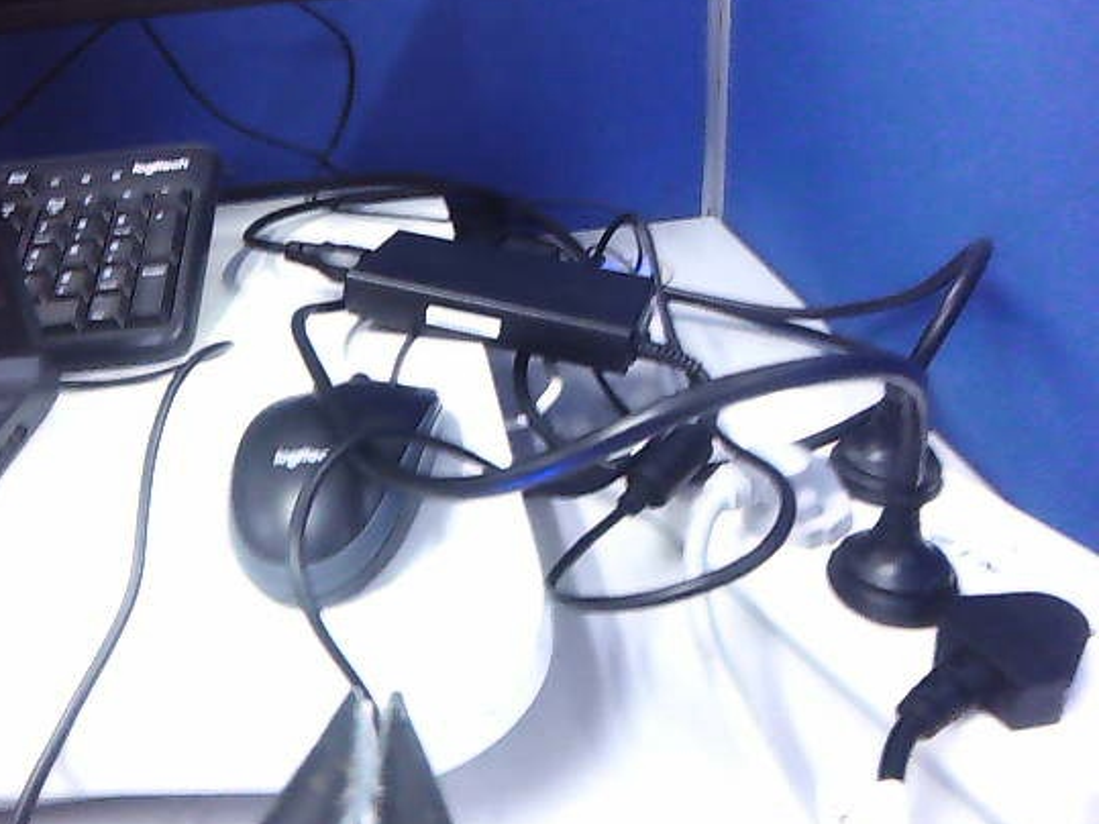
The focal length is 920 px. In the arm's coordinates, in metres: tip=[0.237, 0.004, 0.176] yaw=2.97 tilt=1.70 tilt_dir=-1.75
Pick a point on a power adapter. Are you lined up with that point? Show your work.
Power adapter: at (496, 294)
Going straight down, the gripper lands: below the picture
Gap right in the picture ≈ 0.010 m
Gap up in the picture ≈ 0.298 m
Picture right, in the arm's axes = (cos(yaw), sin(yaw)) = (cos(2.97), sin(2.97)) = (-0.985, 0.171)
Picture up, in the arm's axes = (-sin(yaw), cos(yaw)) = (-0.171, -0.985)
Move = gap right * picture right + gap up * picture up = 0.010 * (-0.985, 0.171) + 0.298 * (-0.171, -0.985) = (-0.061, -0.292) m
Target = tip + move = (0.237, 0.004) + (-0.061, -0.292) = (0.176, -0.288) m
Distance to move = sqrt((-0.061)^2 + (-0.292)^2) = 0.298 m
Lined up (within 0.02 m)? 0.298 >= 0.02, so no
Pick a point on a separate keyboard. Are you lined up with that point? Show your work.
Separate keyboard: at (100, 243)
Going straight down, the gripper lands: below the picture
Gap right in the picture ≈ -0.179 m
Gap up in the picture ≈ 0.356 m
Picture right, in the arm's axes = (cos(yaw), sin(yaw)) = (cos(2.97), sin(2.97)) = (-0.985, 0.171)
Picture up, in the arm's axes = (-sin(yaw), cos(yaw)) = (-0.171, -0.985)
Move = gap right * picture right + gap up * picture up = -0.179 * (-0.985, 0.171) + 0.356 * (-0.171, -0.985) = (0.115, -0.381) m
Target = tip + move = (0.237, 0.004) + (0.115, -0.381) = (0.352, -0.377) m
Distance to move = sqrt(0.115^2 + (-0.381)^2) = 0.398 m
Lined up (within 0.02 m)? 0.398 >= 0.02, so no
